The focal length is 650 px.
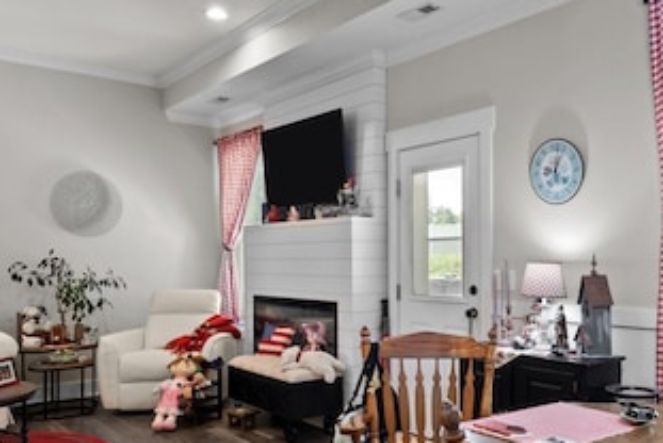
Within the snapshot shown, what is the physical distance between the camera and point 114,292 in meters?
6.30

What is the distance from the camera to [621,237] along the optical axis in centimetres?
322

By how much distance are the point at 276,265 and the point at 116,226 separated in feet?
5.63

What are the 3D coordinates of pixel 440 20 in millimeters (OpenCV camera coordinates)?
(705, -1244, 4163)

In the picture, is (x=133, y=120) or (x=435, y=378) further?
(x=133, y=120)

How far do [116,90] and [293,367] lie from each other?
3.38 m

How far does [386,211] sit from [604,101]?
1.88 m

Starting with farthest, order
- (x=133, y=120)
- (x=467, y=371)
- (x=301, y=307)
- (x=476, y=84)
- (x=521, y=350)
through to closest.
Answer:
(x=133, y=120)
(x=301, y=307)
(x=476, y=84)
(x=521, y=350)
(x=467, y=371)

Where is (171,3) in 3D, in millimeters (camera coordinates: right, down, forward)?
(-1026, -1432, 4736)

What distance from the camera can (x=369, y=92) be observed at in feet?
16.2

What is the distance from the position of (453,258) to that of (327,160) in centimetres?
142

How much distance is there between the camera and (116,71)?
643 cm

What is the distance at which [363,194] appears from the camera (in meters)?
4.96

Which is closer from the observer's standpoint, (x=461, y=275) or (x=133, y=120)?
(x=461, y=275)

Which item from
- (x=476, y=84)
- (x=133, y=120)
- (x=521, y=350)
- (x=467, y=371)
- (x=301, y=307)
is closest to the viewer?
(x=467, y=371)

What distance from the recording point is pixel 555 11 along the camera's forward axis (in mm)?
3660

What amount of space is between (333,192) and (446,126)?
1180 mm

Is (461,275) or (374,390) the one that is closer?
(374,390)

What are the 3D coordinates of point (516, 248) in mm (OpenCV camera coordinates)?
(1131, 162, 3800)

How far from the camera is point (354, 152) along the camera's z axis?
5.11 m

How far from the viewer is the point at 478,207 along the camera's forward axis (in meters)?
4.07

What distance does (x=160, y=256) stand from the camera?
6620mm

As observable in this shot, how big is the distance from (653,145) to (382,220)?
2133 mm
